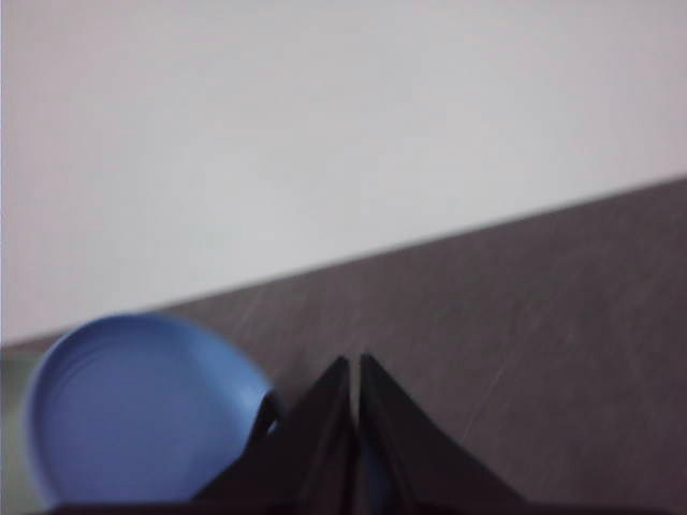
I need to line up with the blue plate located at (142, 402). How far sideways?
left by 153 millimeters
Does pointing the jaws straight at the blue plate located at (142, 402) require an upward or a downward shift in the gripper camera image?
down
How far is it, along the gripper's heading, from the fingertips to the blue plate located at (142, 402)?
approximately 186 millimeters
